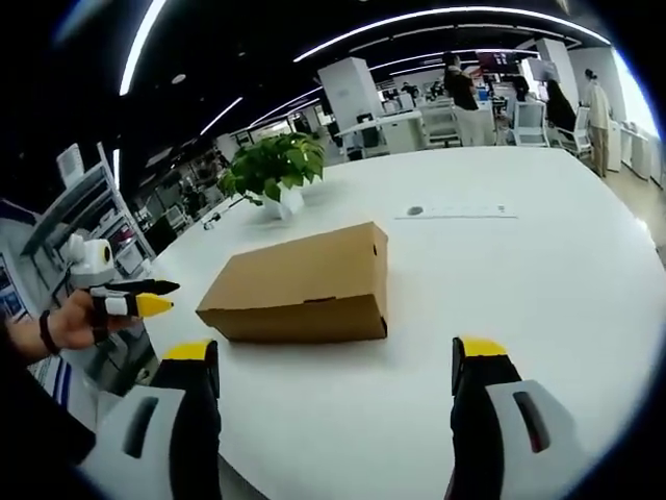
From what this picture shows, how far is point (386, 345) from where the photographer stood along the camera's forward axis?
256 mm

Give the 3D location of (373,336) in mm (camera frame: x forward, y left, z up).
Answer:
(266, -51, -118)

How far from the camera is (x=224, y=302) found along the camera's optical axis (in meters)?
0.292

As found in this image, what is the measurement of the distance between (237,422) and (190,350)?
0.244 m

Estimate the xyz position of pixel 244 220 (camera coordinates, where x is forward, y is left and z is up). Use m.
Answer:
(0.933, 0.408, 0.117)

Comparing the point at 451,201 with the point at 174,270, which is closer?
the point at 451,201

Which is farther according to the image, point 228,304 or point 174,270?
point 174,270

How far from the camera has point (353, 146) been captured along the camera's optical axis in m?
3.207

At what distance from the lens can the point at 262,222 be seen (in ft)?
2.648

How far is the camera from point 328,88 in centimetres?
438.2

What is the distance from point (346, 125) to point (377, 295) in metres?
5.502

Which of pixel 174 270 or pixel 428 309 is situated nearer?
pixel 428 309

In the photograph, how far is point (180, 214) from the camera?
4134 mm

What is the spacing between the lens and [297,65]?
12.656 ft

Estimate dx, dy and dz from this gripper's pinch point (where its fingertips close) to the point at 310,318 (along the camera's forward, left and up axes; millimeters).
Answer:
(124, 39, -31)

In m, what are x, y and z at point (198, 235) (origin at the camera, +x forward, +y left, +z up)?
(1.088, 0.779, 0.059)

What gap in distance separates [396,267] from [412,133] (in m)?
2.920

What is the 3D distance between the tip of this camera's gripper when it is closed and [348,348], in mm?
166

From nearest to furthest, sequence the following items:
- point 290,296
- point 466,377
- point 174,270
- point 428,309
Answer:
point 466,377
point 290,296
point 428,309
point 174,270

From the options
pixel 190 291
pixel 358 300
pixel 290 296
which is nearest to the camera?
pixel 358 300

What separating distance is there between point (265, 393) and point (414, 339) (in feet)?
0.704

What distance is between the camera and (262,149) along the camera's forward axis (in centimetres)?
57.8

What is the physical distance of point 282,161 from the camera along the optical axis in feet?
2.038

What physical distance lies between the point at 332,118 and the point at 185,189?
14.443ft

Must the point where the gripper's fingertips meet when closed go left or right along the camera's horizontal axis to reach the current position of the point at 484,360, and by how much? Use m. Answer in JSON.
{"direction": "right", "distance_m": 0.054}

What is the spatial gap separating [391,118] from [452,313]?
10.753ft

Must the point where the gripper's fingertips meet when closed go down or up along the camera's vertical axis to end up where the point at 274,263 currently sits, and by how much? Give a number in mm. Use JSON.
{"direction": "up", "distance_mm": 29}
